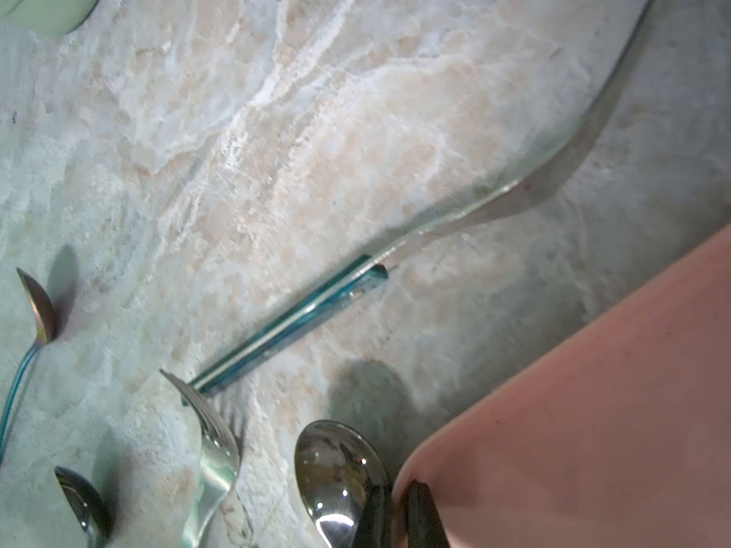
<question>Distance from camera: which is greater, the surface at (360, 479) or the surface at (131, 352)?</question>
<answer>the surface at (131, 352)</answer>
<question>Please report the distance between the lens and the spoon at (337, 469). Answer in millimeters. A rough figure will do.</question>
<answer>101 mm</answer>
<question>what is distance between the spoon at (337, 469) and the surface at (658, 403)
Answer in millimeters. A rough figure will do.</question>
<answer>92 mm</answer>
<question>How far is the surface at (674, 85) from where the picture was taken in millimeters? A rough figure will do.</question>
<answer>71 mm</answer>
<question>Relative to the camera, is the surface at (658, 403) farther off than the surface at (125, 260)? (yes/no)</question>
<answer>no</answer>
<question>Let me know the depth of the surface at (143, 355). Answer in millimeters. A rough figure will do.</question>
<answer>175 mm</answer>
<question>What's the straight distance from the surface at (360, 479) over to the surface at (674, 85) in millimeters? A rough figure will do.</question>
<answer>136 mm</answer>
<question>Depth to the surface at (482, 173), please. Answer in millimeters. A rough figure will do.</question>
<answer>94 mm</answer>
